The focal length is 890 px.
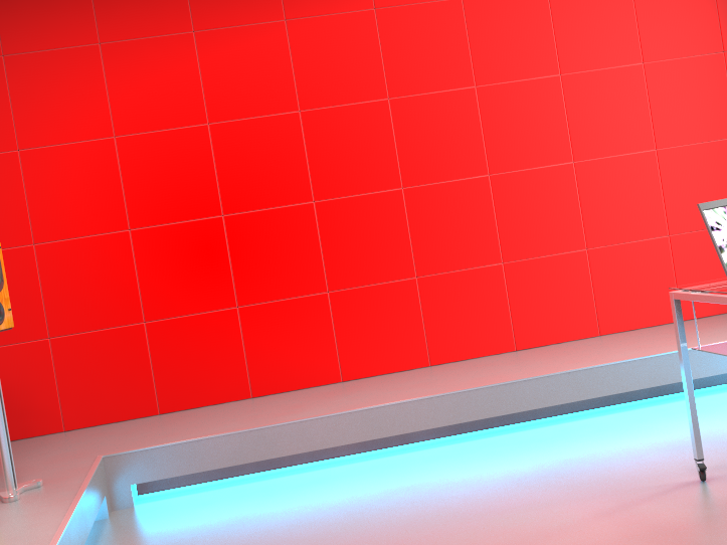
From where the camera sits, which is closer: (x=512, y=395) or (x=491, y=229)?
(x=512, y=395)

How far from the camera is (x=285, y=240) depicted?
4830 millimetres

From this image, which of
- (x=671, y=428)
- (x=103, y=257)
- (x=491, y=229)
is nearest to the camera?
(x=671, y=428)

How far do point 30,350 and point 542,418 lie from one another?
2648 millimetres

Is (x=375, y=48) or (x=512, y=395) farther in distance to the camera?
(x=375, y=48)

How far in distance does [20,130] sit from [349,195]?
1774 mm

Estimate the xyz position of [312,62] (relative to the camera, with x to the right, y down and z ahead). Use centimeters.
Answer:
(-28, -114, 483)

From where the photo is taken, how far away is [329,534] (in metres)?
3.22

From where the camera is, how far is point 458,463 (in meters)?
3.90

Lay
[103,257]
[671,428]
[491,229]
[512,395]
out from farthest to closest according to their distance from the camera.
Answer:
[491,229], [103,257], [512,395], [671,428]

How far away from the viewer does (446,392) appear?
4175 millimetres

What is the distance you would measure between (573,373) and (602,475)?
885 millimetres

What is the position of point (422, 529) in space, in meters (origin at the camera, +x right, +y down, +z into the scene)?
(0.20, 0.89, 3.13)

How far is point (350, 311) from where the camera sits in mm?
4897

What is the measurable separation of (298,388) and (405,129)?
5.06ft

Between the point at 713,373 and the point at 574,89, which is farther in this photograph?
the point at 574,89

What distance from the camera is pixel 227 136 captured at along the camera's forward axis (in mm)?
4763

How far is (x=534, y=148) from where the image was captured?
16.6ft

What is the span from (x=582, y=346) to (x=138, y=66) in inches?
111

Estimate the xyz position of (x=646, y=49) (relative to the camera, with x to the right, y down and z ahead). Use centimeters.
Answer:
(162, -128, 516)

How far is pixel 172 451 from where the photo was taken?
3.96m

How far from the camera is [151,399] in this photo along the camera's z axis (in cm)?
472

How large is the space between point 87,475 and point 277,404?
1.17 metres
